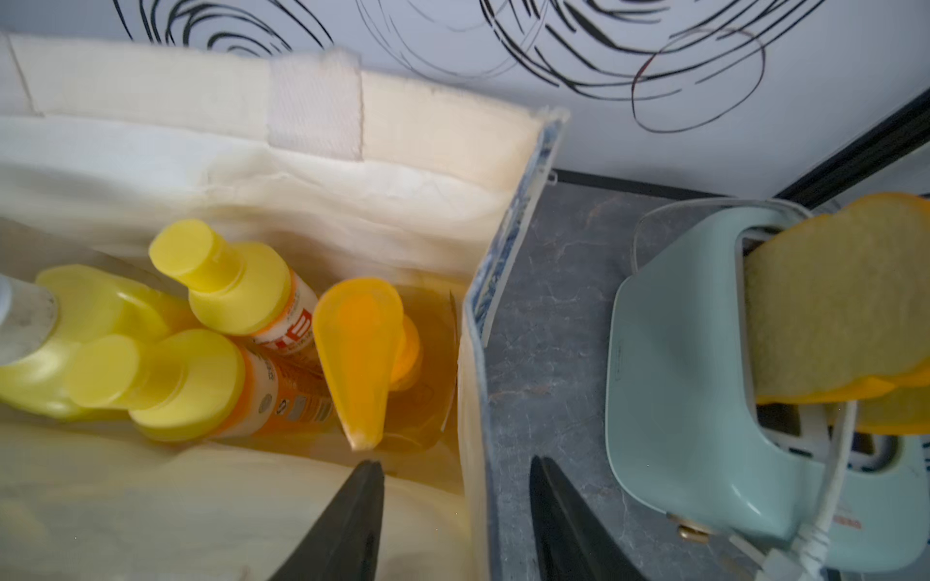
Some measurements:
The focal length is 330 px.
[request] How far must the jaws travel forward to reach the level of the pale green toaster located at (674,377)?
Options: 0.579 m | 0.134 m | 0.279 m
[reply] 0.134 m
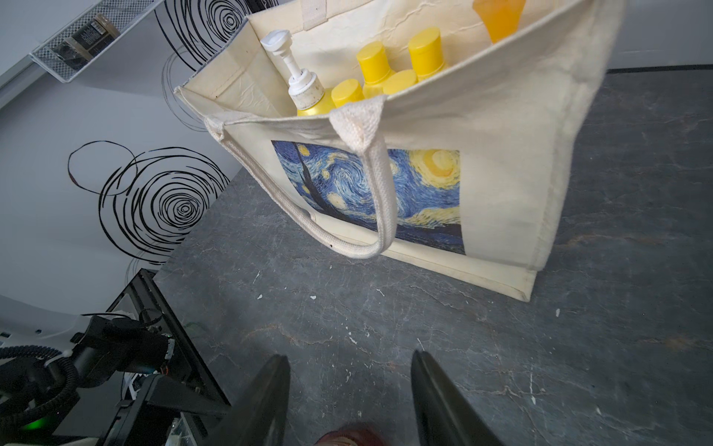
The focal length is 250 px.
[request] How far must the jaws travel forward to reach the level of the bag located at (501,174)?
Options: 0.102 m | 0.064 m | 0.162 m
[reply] 0.102 m
